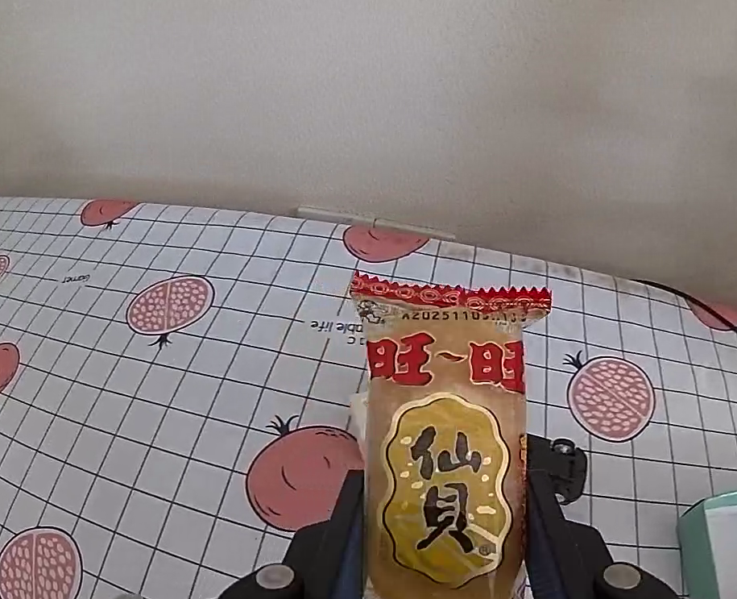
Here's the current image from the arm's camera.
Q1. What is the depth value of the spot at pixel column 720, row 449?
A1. 10.2 inches

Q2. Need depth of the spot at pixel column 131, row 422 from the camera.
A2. 11.3 inches

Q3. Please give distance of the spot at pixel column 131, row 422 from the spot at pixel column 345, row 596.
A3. 10.1 inches

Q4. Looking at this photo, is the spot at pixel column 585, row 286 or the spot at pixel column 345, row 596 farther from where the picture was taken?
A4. The spot at pixel column 585, row 286

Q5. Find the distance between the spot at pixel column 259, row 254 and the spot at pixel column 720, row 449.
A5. 14.8 inches

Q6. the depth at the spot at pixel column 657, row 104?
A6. 13.2 inches

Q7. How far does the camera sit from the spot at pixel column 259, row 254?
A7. 15.7 inches

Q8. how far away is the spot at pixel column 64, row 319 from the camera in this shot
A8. 13.9 inches

